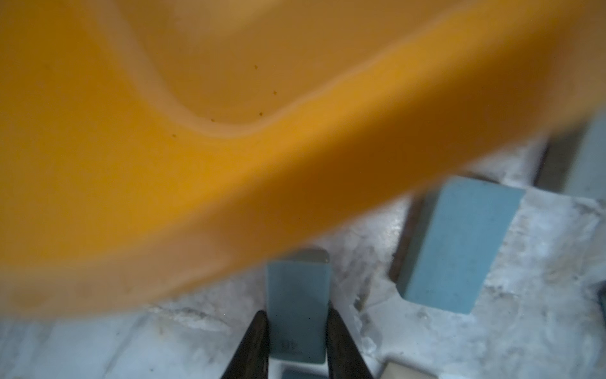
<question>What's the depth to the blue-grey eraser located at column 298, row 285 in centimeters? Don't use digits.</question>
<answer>eight centimetres</answer>
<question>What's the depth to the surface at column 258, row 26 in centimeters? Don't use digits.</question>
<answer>seven centimetres</answer>
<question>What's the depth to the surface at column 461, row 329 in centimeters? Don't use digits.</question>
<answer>nine centimetres</answer>
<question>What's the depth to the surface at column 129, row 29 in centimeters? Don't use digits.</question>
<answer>seven centimetres</answer>
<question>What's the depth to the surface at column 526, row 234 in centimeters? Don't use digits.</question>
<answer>eight centimetres</answer>
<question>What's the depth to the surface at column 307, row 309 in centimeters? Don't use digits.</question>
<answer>eight centimetres</answer>
